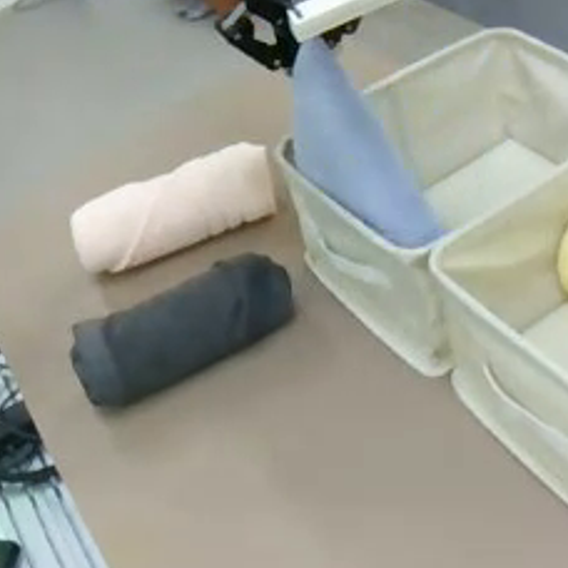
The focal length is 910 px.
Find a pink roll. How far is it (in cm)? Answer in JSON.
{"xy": [133, 225], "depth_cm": 90.9}
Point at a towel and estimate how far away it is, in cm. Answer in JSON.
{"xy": [133, 355], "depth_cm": 78.0}
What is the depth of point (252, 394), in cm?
79.8
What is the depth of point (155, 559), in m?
0.71
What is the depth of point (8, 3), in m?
4.00
